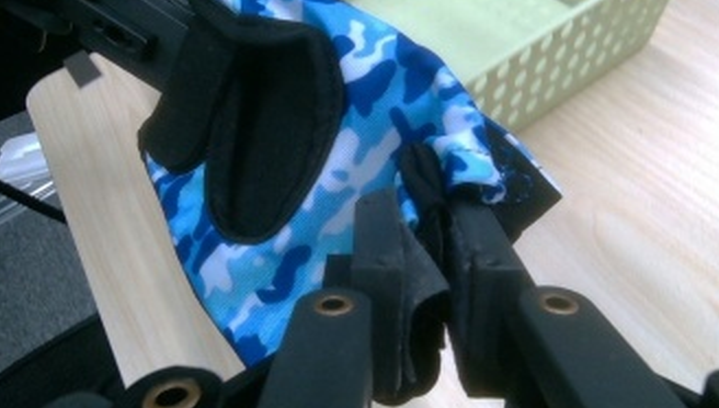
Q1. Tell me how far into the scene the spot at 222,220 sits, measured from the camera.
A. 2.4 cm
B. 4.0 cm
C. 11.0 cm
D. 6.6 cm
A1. C. 11.0 cm

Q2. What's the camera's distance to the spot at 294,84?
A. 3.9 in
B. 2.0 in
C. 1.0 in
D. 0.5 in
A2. A. 3.9 in

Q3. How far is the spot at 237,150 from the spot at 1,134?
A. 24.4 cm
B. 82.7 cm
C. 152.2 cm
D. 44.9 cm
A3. C. 152.2 cm

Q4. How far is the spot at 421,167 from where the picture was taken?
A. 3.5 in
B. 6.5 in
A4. A. 3.5 in

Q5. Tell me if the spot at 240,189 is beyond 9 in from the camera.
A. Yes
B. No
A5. B. No

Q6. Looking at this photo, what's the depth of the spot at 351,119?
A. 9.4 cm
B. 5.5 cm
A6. A. 9.4 cm

